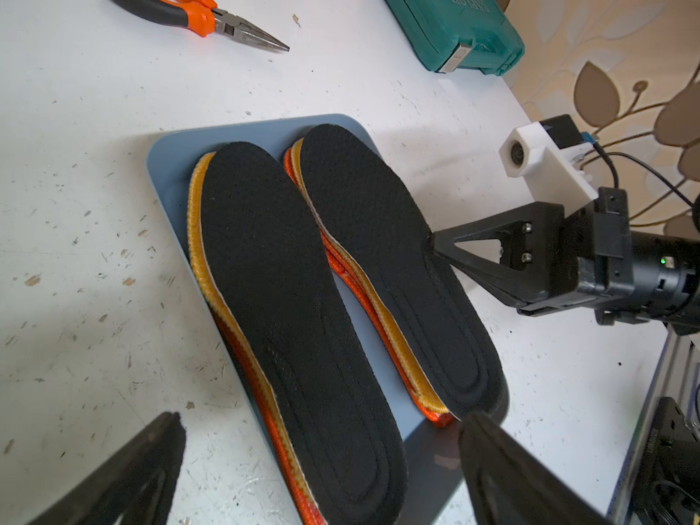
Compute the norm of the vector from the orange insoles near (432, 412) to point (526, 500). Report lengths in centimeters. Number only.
17.7
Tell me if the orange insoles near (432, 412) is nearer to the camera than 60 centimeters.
yes
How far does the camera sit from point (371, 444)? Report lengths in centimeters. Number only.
18.2
